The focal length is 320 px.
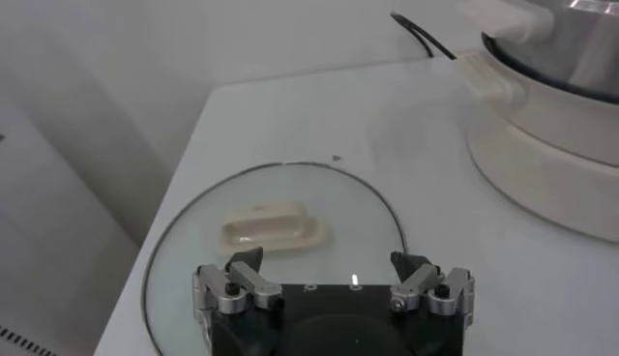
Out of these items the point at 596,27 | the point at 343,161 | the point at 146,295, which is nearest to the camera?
the point at 596,27

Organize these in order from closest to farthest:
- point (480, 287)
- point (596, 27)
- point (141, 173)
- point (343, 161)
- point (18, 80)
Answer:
1. point (596, 27)
2. point (480, 287)
3. point (343, 161)
4. point (18, 80)
5. point (141, 173)

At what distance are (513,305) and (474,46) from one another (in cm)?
54.6

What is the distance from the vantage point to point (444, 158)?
431 mm

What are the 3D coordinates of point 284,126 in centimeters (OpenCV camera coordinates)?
(-4.4, -8.9, 53.3)

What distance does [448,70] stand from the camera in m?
0.60

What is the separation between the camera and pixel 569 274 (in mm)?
296

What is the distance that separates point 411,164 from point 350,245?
155 millimetres

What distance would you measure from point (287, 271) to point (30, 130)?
541 millimetres

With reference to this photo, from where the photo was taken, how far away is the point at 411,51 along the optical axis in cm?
64.1

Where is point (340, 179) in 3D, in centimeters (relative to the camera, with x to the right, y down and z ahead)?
(3.9, 0.0, 42.2)

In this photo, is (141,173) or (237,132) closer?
(237,132)

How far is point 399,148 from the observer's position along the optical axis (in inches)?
17.97

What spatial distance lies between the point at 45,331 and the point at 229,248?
1.588 feet

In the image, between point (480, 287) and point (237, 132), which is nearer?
point (480, 287)

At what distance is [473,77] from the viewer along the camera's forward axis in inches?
12.82

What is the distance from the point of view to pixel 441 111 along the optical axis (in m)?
0.51

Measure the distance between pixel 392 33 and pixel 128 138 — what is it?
24.33 inches

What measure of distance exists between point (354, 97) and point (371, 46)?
135 mm

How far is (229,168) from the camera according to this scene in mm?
470

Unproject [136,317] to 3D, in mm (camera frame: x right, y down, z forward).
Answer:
(-173, 137, 312)

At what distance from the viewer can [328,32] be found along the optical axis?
60.5 centimetres

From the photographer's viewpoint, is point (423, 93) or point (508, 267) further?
point (423, 93)
